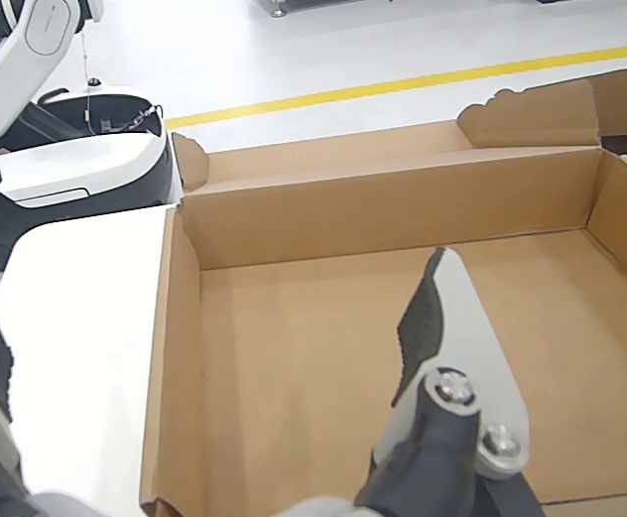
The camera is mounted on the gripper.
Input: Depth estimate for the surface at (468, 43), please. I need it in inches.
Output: 94.4 in or so.
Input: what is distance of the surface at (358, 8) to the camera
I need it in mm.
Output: Roughly 2741 mm from the viewpoint.
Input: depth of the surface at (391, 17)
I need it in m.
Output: The surface at (391, 17) sits about 2.634 m away.
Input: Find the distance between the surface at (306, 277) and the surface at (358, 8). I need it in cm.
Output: Estimated: 278.0 cm.
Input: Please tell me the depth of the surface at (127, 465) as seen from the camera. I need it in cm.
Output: It's roughly 27.4 cm from the lens.
